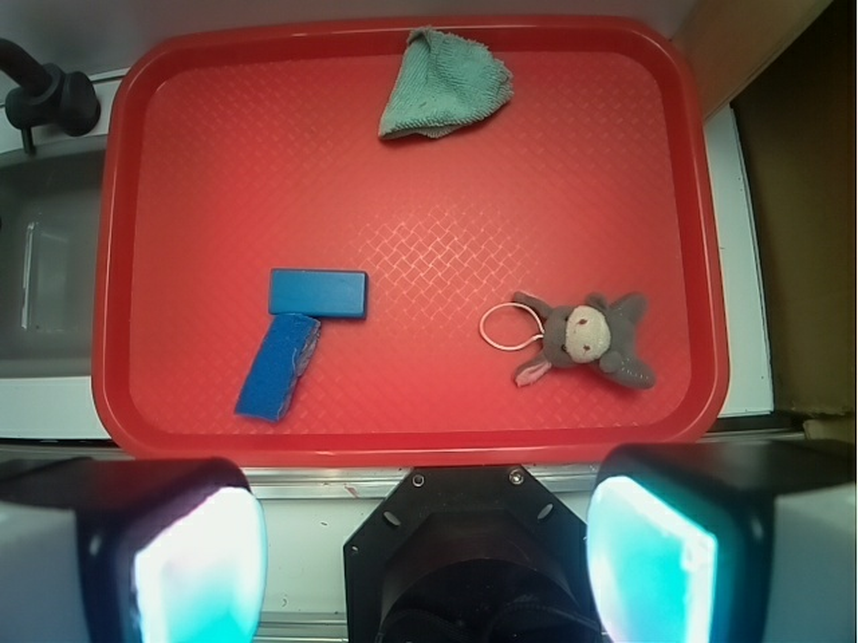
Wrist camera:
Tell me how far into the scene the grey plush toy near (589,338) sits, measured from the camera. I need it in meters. Roughly 0.268 meters
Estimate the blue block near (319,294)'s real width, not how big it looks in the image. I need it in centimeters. Roughly 3.1 centimeters
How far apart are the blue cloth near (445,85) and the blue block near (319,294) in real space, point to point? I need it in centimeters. Roughly 17.1 centimeters
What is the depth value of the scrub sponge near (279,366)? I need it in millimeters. Roughly 282 millimeters
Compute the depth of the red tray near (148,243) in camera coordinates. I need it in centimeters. Roughly 30.9 centimeters
